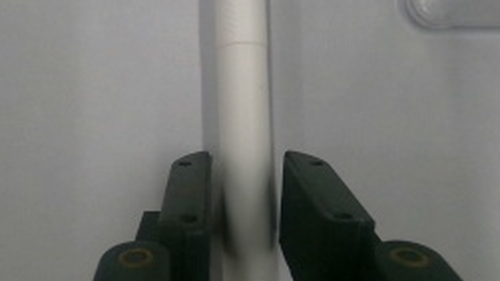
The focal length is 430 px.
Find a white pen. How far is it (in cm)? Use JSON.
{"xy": [250, 262], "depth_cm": 10.5}
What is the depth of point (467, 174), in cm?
11.9
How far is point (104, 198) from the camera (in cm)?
11.3
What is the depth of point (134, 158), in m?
0.11
